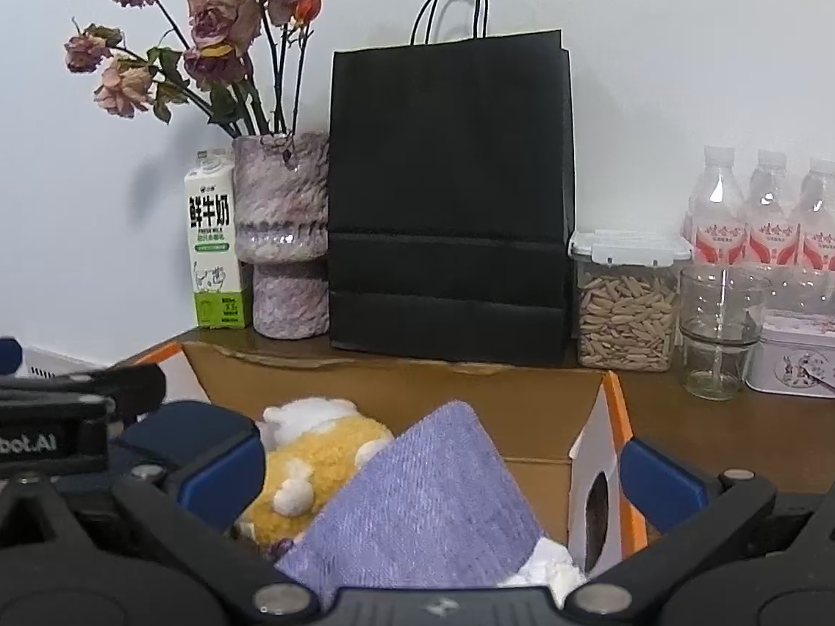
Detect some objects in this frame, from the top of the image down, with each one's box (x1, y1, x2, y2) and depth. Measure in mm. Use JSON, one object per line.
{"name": "dried flower", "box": [64, 32, 112, 73], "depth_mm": 533}
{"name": "dried flower", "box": [183, 43, 251, 91], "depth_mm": 482}
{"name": "dried flower", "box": [95, 60, 153, 118], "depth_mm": 497}
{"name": "clear plastic bottle", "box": [684, 147, 746, 265], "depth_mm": 507}
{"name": "milk carton", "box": [184, 151, 248, 328], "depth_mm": 670}
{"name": "clear plastic bottle", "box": [745, 151, 800, 267], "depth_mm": 495}
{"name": "clear plastic container", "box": [570, 231, 692, 372], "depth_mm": 500}
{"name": "cardboard box", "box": [139, 342, 646, 575], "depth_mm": 358}
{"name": "yellow plush toy", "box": [237, 398, 393, 549], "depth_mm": 286}
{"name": "purple cloth", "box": [277, 402, 542, 605], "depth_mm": 241}

